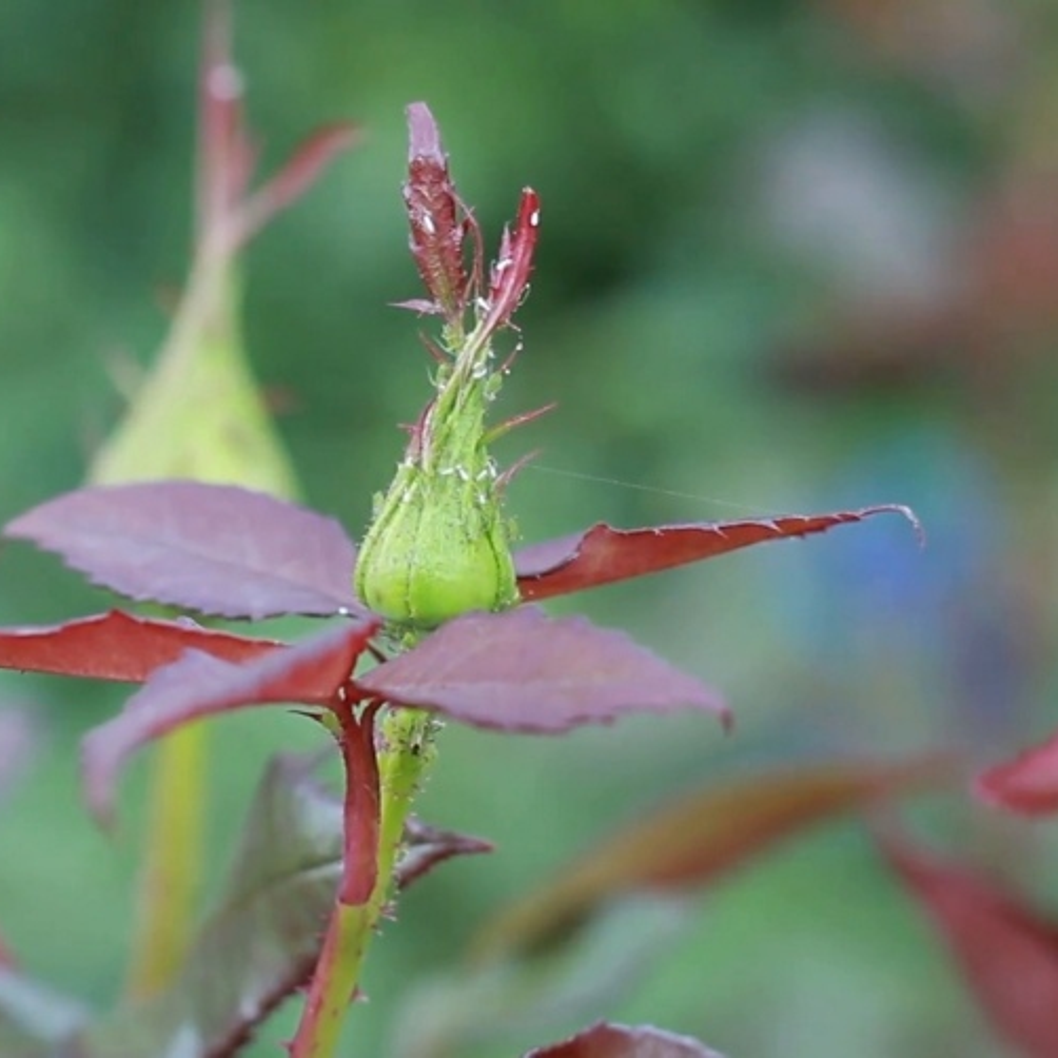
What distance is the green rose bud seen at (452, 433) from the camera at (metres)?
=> 0.204 m from the camera.
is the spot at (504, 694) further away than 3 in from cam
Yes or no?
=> Yes.
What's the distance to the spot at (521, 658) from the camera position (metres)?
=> The depth is 0.188 m.
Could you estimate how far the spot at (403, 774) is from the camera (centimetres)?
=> The depth is 20.3 cm.
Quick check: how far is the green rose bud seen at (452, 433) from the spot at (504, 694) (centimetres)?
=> Straight line: 2.5 cm.
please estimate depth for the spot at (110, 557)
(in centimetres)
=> 22.1 cm, roughly.
